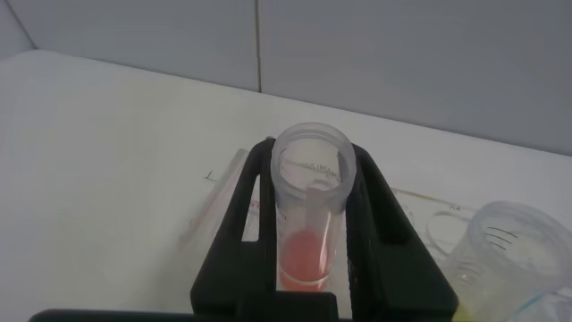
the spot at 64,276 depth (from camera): 215 millimeters
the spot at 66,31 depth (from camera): 436 millimeters
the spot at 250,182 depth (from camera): 103 millimeters
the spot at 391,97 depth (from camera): 335 millimeters
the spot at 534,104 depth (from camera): 288 millimeters
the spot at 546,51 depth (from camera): 257 millimeters
